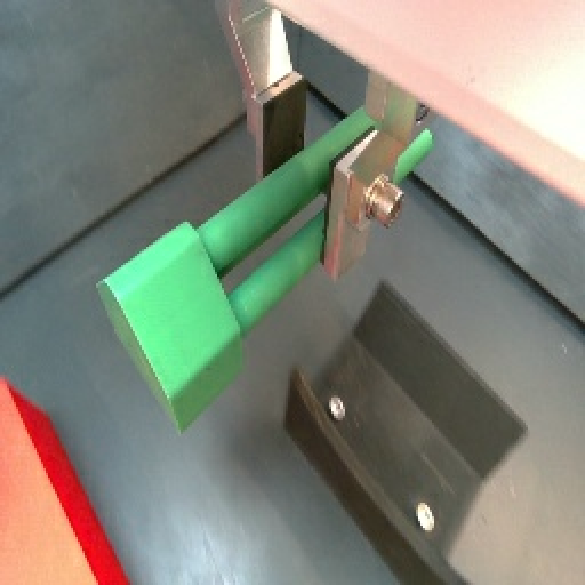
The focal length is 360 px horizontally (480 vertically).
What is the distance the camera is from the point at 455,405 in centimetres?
24.8

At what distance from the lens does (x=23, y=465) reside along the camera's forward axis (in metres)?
0.191

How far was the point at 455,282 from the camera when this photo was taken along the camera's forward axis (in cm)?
31.7

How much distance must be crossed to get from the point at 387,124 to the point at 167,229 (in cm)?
24.3

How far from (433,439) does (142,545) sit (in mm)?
201

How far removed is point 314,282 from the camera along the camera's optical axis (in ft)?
1.011

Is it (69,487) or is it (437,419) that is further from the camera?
(437,419)

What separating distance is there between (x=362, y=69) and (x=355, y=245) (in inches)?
11.27

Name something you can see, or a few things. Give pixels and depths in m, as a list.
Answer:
- fixture [414, 423]: 0.257 m

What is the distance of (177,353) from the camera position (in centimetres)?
10.3

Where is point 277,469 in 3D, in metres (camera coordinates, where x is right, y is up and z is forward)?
(-0.006, -0.090, 0.246)

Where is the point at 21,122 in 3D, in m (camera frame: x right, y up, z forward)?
(-0.204, 0.100, 0.274)

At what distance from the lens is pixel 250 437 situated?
253 mm

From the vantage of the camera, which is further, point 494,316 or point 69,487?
point 494,316

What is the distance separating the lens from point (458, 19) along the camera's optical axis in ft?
0.204

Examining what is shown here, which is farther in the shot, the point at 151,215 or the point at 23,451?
the point at 151,215

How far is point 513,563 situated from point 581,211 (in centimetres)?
21.7

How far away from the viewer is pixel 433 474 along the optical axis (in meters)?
0.243
